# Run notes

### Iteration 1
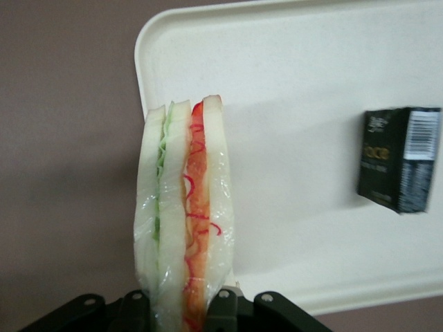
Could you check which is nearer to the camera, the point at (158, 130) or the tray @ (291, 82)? point at (158, 130)
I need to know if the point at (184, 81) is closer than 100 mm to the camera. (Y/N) N.
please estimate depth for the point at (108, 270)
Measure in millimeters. 237

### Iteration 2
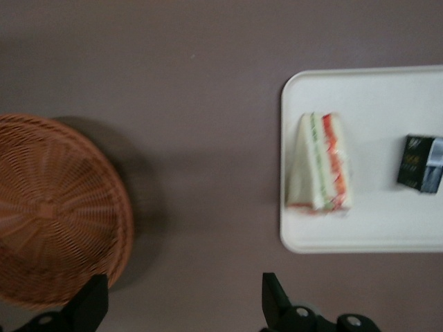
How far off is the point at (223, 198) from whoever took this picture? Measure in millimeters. 415
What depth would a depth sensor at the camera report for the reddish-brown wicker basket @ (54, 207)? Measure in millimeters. 415
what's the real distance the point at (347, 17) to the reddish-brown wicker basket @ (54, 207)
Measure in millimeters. 512
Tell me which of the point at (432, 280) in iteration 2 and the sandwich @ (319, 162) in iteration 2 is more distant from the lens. point at (432, 280) in iteration 2
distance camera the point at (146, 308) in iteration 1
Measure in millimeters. 108
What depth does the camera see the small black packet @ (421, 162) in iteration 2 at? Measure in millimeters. 346
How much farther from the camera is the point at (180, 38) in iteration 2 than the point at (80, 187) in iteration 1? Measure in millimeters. 156
